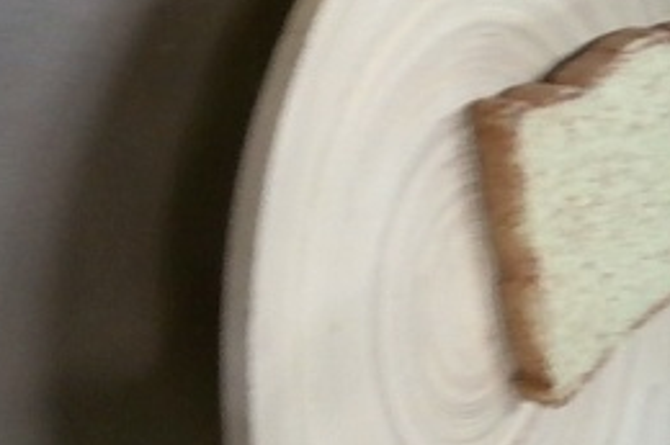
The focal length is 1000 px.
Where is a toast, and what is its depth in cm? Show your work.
Position in the image: (617, 207)
Edge pixels: (593, 39), (644, 323)
Apparent span = sqrt((644 - 593)^2 + (323 - 39)^2) = 289 px
True span ≈ 11.1 cm
Distance from the camera = focal length * true span / apparent span = 1000 * 11.1 / 289 = 38.4 cm
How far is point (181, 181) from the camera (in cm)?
24.7
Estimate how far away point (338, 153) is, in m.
0.259
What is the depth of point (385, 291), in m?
0.292
